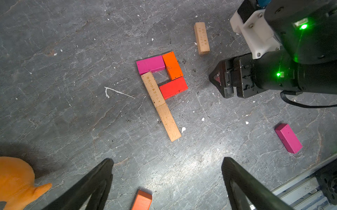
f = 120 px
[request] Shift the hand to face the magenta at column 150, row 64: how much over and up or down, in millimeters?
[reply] 40 left, then 37 up
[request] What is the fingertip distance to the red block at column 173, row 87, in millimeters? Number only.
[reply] 186
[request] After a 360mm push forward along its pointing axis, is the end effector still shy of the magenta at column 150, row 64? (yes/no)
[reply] no
